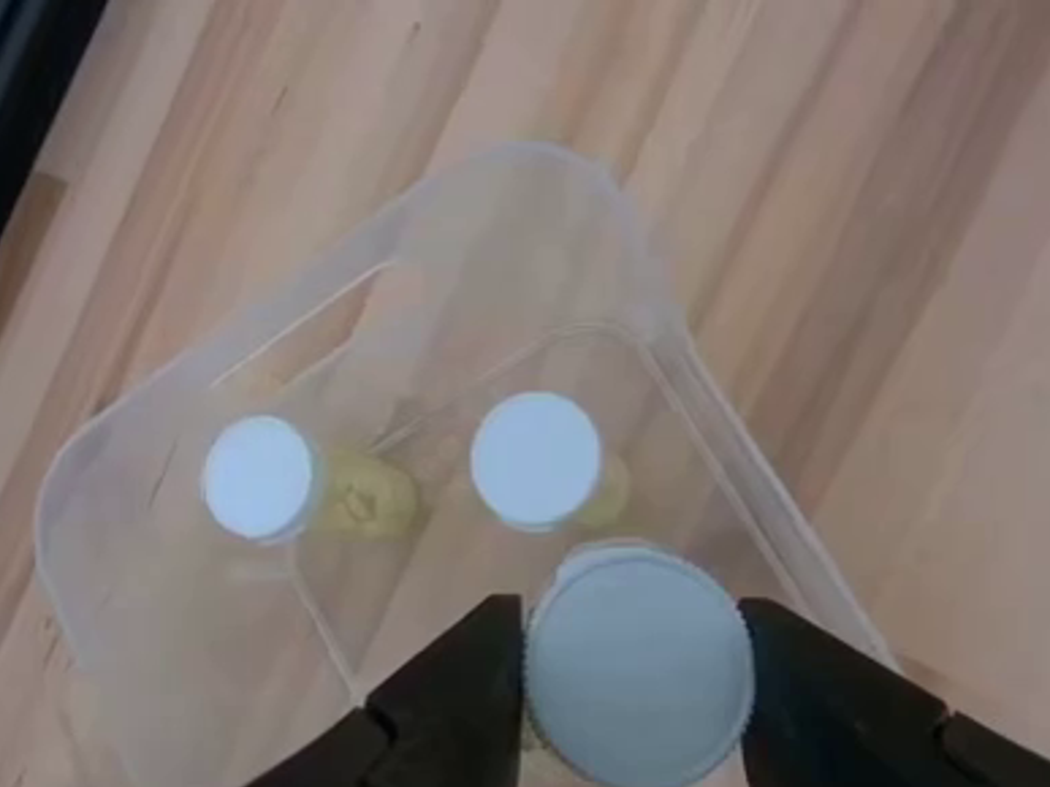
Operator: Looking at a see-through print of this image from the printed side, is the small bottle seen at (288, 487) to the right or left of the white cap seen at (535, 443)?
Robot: left
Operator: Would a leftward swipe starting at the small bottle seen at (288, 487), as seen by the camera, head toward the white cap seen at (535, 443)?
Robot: no
